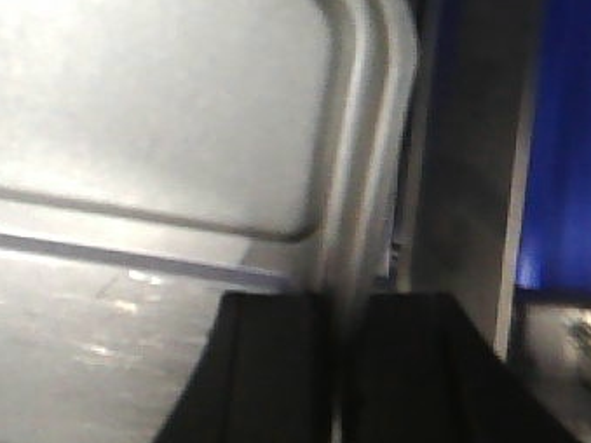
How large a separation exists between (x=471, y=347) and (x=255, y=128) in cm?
4.3

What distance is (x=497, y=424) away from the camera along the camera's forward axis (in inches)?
3.31

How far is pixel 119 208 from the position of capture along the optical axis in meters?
0.123

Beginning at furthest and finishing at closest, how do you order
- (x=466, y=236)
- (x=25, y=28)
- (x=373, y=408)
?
(x=466, y=236) > (x=25, y=28) > (x=373, y=408)

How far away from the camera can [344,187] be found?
12.1 centimetres

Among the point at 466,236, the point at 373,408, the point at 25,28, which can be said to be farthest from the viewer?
the point at 466,236

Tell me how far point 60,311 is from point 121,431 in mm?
23

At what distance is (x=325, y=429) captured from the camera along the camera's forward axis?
9.4 cm

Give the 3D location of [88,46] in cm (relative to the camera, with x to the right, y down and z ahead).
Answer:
(-2.8, -2.4, 11.6)

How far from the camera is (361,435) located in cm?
8.8

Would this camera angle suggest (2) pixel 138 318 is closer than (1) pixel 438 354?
No

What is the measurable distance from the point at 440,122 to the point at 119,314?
19.8 cm

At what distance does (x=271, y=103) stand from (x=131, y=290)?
1.36 inches

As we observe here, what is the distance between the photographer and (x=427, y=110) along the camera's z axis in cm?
30.6

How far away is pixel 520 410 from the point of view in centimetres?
8.6

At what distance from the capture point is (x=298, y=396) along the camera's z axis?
0.303 feet

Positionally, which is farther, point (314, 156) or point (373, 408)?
point (314, 156)

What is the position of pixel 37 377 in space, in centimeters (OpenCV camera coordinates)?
(-3.9, 2.3, 13.7)

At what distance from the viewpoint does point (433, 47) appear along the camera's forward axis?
0.996 feet

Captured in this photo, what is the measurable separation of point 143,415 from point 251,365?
0.157ft

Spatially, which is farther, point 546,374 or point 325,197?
point 546,374

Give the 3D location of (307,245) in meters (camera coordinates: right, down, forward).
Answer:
(0.002, 0.003, 0.124)
